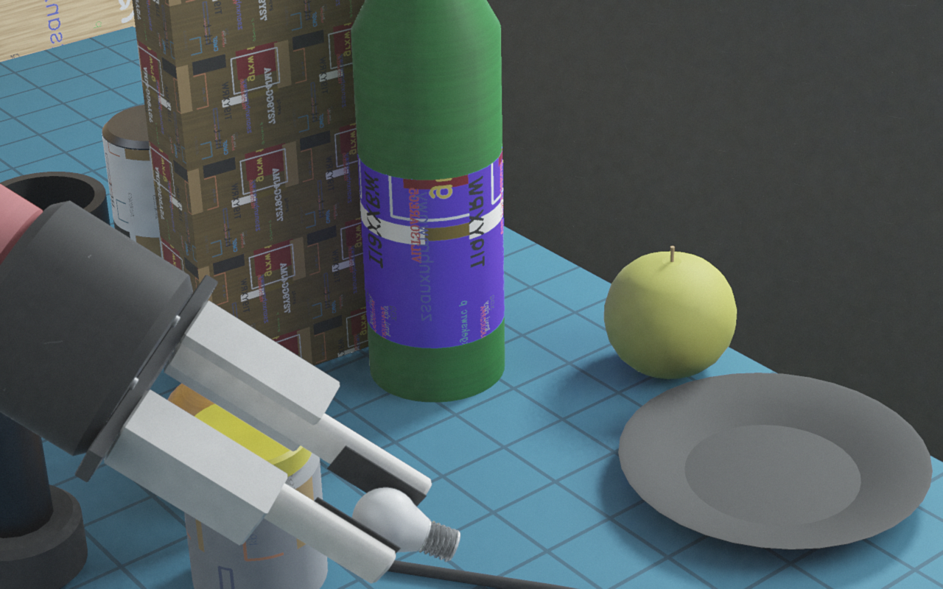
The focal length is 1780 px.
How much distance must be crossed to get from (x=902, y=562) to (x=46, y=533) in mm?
463

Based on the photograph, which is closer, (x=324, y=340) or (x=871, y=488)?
(x=871, y=488)

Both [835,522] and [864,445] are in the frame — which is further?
[864,445]

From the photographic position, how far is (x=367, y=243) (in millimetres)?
1094

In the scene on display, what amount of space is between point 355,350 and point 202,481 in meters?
0.51

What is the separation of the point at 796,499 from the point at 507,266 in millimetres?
334

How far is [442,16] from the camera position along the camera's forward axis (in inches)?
39.66

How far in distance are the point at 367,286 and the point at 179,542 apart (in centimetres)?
20.9

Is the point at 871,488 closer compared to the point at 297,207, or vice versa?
the point at 871,488

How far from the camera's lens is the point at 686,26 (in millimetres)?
1496

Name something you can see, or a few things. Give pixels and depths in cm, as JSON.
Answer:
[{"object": "bulb", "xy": [405, 524], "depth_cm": 69.8}]

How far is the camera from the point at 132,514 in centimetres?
102.3

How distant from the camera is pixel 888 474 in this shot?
1025 mm

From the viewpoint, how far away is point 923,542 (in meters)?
0.98

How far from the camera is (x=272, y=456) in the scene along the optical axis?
897 mm

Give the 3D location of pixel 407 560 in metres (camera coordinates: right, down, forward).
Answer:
(-0.035, 0.147, 0.981)

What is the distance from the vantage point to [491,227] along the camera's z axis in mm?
1081

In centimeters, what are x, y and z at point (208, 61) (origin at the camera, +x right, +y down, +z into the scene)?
(-15.2, -13.4, 102.5)
